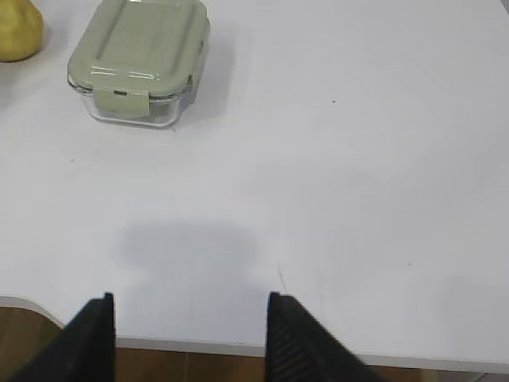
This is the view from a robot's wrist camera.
### Is the pixel column number of the pear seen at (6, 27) higher than that of the image's centre column?
no

### Is a small rightward camera yaw a good way to centre the pear?
no

